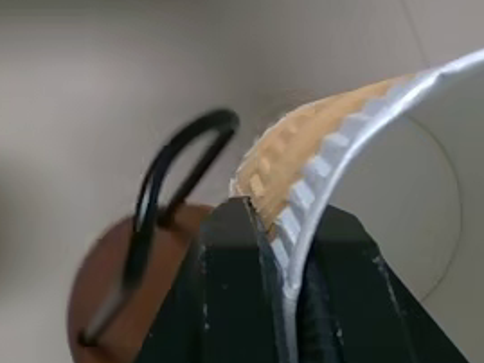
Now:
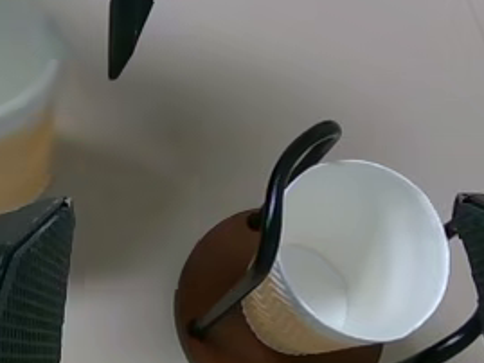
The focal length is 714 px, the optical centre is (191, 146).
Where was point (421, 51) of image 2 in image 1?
[333, 18]
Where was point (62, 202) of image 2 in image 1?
on the gripper
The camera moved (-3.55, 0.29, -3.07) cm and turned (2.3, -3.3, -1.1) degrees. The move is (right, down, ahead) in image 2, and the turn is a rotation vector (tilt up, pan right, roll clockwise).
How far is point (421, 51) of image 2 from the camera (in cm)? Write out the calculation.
Match in image 1: (333, 18)
Lens distortion: small
Without the rotation = (333, 18) rotated by (-2.3, 3.3, 1.1) degrees = (377, 49)
Shift in x = 377 − 421 = -44 px
Pixels from centre = 377 − 191 = 186 px
Depth = (focal length × move right − pixels from centre × move ahead) ÷ shift = (714 × (-3.55) − 186 × (-3.07)) ÷ (-44) = (-2534.7 − (-571.02)) ÷ (-44) = -1963.68 ÷ (-44) = 44.6 cm
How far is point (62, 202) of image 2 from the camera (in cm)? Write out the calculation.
Match in image 1: it moves with the camera, so can't triangulate
Estimated depth ≈ 10.2 cm
